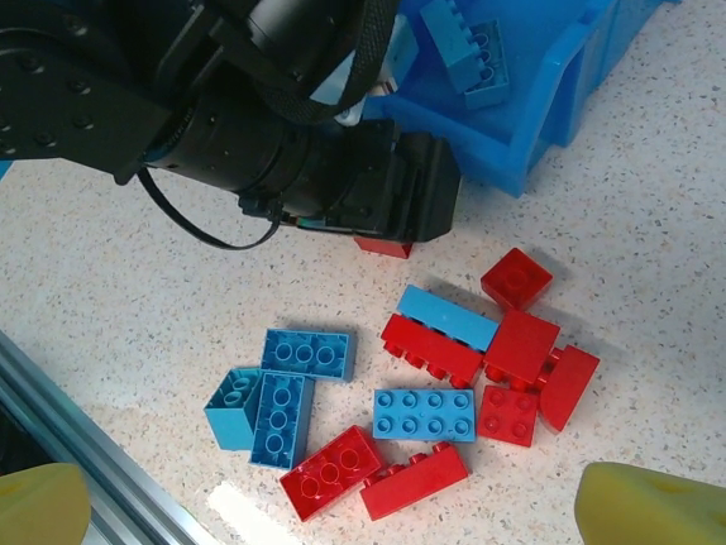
Query: Which way along the left-right axis of the frame is the hand from the light blue brick located at <233, 407>?
Result: Right.
Query: OK, so which way does the light blue lego located at <461, 324> need to be slid to line up with the gripper, left or right in this view?
Result: Left.
Query: In image coordinates, must the light blue brick located at <233, 407> move up or down to reach the light blue lego located at <461, 324>?
Result: Up.
Query: do the fingertips overshoot the light blue lego located at <461, 324> when the gripper goes 0.086 meters forward?
Result: No.
